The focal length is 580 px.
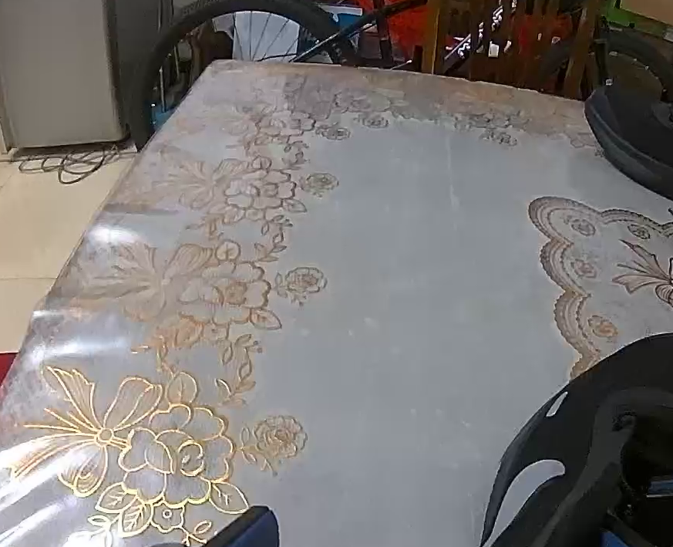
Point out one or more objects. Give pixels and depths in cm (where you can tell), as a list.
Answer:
- bicycle (277, 24)
- flowered table (384, 225): 40.6 cm
- black shoe (637, 386)

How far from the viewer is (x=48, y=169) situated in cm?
189.1

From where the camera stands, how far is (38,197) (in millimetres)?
1754

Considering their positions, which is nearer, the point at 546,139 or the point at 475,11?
the point at 546,139

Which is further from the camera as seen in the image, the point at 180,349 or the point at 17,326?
the point at 17,326

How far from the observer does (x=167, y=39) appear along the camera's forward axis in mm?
1439

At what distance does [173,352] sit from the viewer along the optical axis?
1.022 ft

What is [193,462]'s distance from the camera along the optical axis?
259 millimetres

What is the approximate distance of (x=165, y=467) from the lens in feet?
0.84

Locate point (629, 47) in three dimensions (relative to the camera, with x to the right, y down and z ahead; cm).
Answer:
(80.9, -70.3, 143.9)

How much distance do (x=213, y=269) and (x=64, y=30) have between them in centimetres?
174.6

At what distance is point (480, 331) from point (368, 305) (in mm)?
68

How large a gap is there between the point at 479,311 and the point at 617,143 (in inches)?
10.89

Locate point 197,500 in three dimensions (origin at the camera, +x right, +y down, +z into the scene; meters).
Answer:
(-0.066, 0.100, 0.244)

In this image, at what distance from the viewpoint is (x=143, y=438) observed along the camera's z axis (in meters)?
0.27

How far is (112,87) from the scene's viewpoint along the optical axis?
5.878 ft

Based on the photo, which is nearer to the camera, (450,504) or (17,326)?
(450,504)

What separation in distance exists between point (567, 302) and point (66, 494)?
0.32m
